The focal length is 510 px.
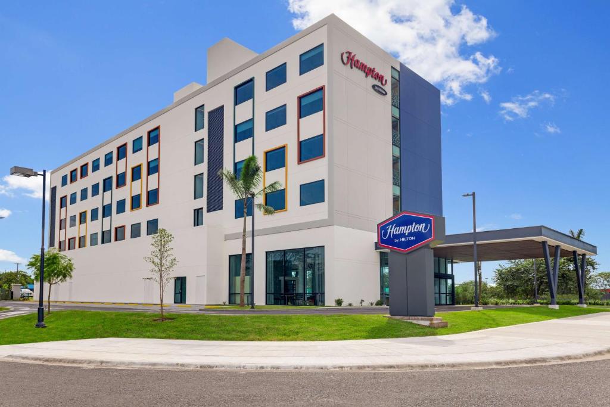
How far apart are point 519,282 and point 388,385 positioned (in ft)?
237

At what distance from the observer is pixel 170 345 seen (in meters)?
19.3

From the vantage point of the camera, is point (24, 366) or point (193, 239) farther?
point (193, 239)

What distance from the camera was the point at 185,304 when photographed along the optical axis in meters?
48.9

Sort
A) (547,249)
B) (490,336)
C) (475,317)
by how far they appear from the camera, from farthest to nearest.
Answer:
1. (547,249)
2. (475,317)
3. (490,336)

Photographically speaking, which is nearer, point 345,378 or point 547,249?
point 345,378

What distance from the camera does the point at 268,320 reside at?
23.3 meters

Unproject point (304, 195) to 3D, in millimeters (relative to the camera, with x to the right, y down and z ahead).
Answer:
(-25, -708, 43438)

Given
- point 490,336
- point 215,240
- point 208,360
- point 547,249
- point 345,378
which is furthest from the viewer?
point 215,240

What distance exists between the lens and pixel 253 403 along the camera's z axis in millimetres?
9586

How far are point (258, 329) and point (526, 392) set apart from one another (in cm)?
1341

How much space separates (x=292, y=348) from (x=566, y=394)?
31.1 feet

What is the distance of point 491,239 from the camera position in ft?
135

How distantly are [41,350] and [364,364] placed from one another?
1227cm

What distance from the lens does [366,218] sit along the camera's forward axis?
146 ft

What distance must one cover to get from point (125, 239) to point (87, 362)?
53133mm

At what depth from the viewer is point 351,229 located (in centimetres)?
4241

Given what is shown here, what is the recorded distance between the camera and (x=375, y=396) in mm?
10195

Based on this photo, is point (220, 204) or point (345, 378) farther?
point (220, 204)

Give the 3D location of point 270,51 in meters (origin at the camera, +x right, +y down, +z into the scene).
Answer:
(-3.31, -14.41, 48.56)

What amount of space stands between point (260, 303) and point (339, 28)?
81.1 feet

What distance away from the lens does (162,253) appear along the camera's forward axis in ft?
90.8

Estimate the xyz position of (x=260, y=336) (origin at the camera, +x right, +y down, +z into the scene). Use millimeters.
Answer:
(-1861, 5498, 21188)
